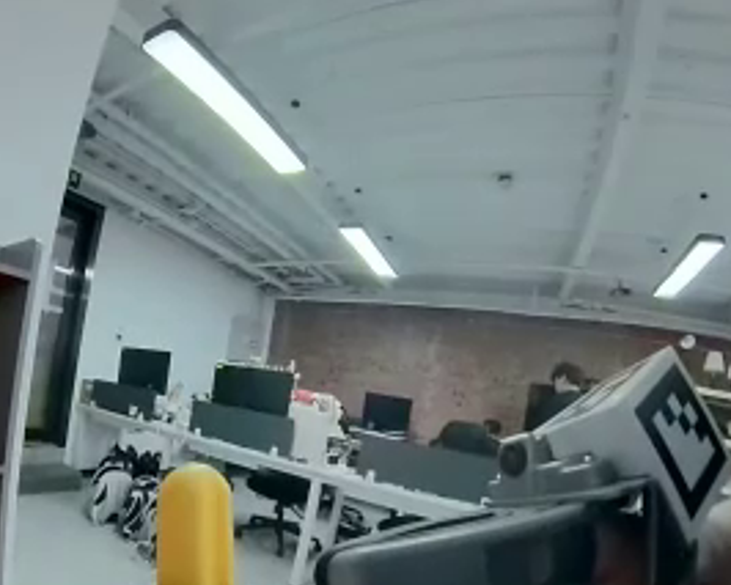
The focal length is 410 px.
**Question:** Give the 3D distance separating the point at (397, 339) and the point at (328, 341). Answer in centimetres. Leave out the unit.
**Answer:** 80.5

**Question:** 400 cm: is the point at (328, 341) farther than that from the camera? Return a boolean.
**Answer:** True

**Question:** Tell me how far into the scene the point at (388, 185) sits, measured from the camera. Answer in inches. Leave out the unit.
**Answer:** 133.2

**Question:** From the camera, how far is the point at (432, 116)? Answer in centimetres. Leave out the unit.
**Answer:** 260.5

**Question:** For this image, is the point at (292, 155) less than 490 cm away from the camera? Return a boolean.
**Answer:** True

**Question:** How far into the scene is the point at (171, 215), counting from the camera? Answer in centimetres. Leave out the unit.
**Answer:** 354.7

